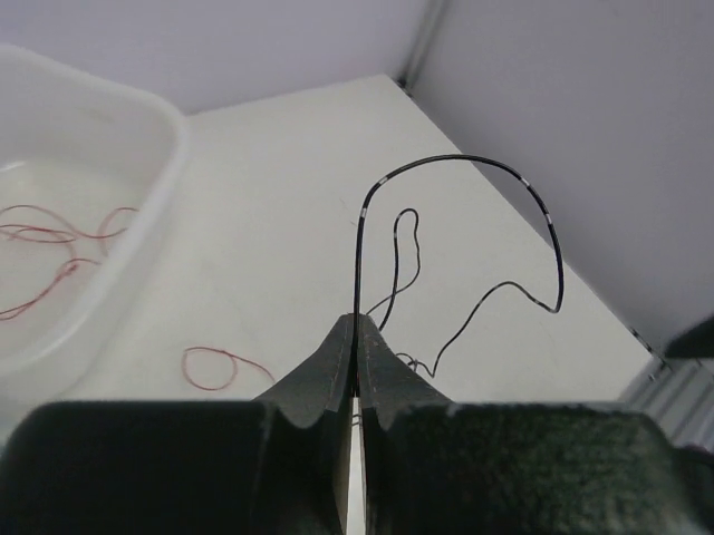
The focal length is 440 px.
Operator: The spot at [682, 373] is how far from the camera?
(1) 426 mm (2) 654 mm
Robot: (2) 654 mm
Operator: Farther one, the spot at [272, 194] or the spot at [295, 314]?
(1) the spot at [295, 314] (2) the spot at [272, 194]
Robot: (2) the spot at [272, 194]
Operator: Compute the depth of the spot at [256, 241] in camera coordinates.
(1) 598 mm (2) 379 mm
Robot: (1) 598 mm
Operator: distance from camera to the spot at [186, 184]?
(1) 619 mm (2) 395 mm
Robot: (1) 619 mm
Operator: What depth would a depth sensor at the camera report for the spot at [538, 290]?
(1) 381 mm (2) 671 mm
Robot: (2) 671 mm
